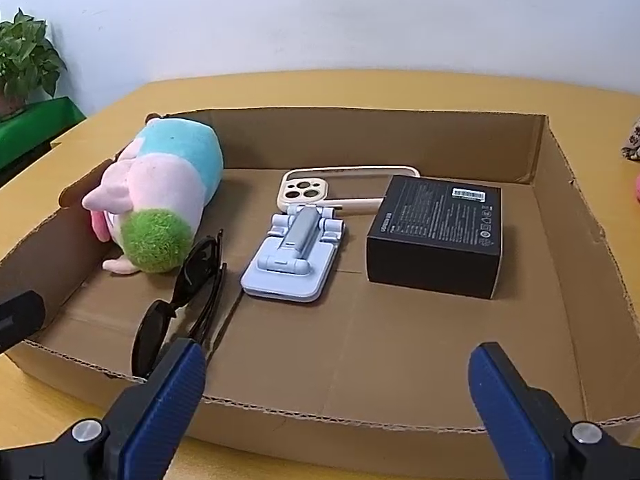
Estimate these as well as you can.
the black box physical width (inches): 3.8
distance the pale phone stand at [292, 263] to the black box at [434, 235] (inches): 4.3
